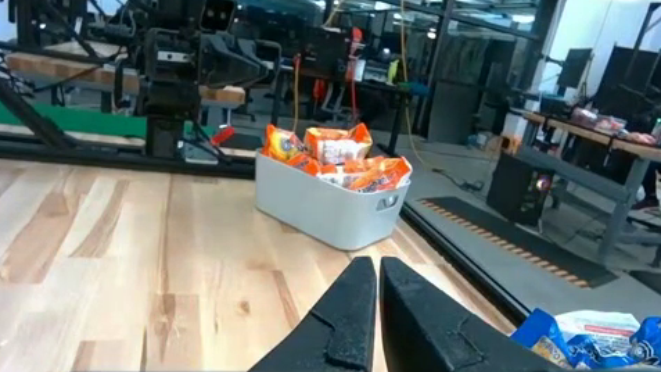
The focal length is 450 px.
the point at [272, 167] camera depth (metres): 0.606
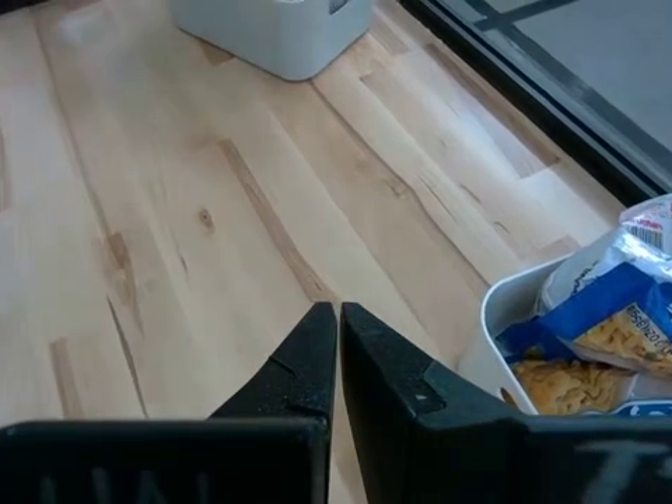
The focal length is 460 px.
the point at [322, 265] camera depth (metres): 0.316
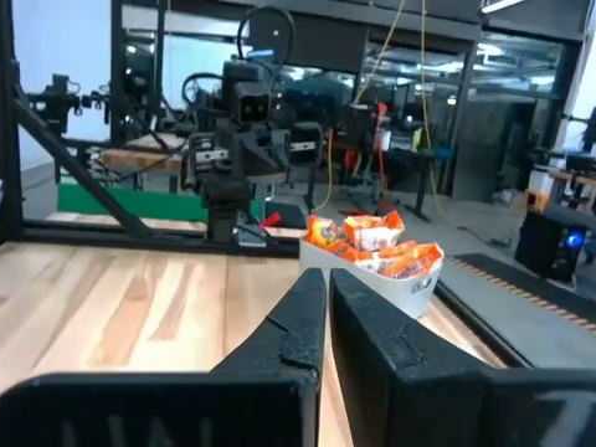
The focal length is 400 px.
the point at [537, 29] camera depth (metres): 3.974
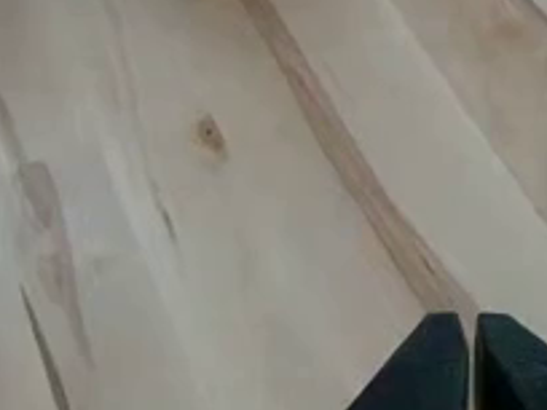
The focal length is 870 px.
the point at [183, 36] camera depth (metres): 0.372
